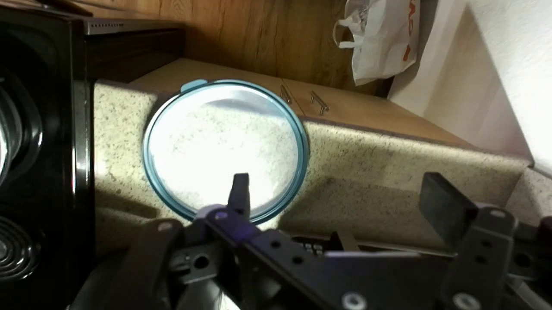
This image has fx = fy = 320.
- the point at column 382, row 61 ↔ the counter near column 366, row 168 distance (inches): 25.2
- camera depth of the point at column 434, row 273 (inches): 3.5
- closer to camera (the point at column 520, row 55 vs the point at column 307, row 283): point at column 307, row 283
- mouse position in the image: Mouse not visible.
